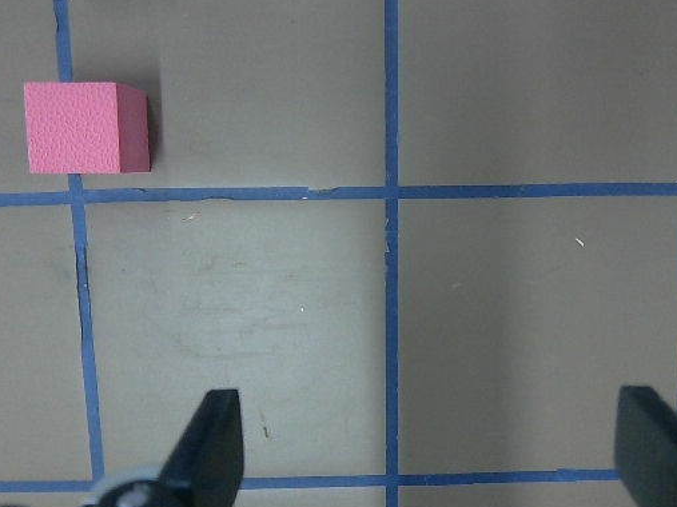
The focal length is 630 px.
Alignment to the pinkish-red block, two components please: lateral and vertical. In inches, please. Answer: 8.4 left, 2.5 up
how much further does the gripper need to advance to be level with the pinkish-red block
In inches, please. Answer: 10.4
